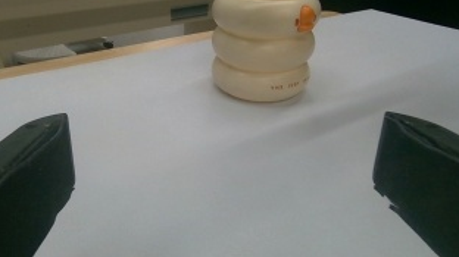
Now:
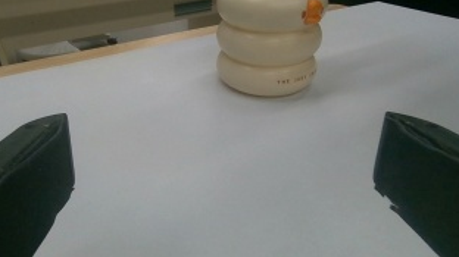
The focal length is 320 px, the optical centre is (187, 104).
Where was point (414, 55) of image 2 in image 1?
[405, 62]
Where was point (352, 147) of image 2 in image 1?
[343, 153]
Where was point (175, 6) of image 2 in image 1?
[172, 11]
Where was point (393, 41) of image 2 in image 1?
[385, 49]
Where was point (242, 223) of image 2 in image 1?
[234, 228]
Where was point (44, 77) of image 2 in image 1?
[40, 80]
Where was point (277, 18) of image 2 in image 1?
[271, 25]
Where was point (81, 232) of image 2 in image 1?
[75, 236]
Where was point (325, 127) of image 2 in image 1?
[318, 132]
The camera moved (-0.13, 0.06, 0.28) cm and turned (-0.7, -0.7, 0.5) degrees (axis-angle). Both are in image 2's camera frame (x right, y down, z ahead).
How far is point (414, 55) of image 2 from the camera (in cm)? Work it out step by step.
In image 1: (405, 62)
Lens distortion: small
Without the rotation = (405, 62) rotated by (0.7, 0.7, -0.5) degrees = (411, 56)
Parallax in x = 411 - 414 = -3 px, too small to triangulate
Estimated depth ≈ 38.8 cm
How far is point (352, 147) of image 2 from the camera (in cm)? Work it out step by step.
In image 1: (343, 153)
Lens distortion: small
Without the rotation = (343, 153) rotated by (0.7, 0.7, -0.5) degrees = (348, 148)
Parallax in x = 348 - 352 = -4 px, too small to triangulate
Estimated depth ≈ 24.0 cm
